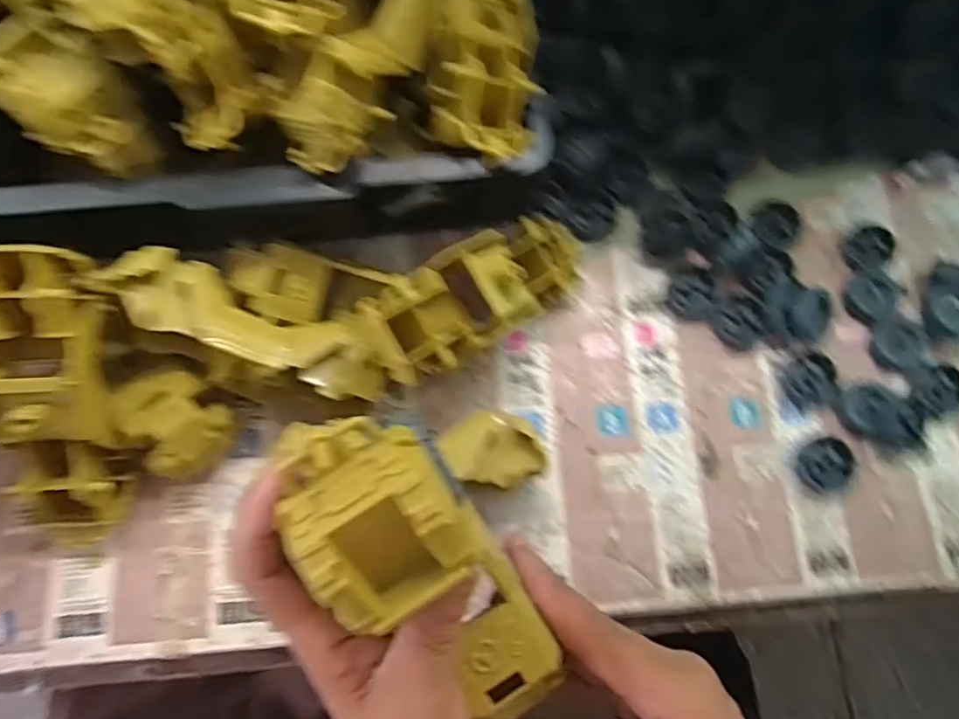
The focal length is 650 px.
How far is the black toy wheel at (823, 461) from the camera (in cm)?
43.6
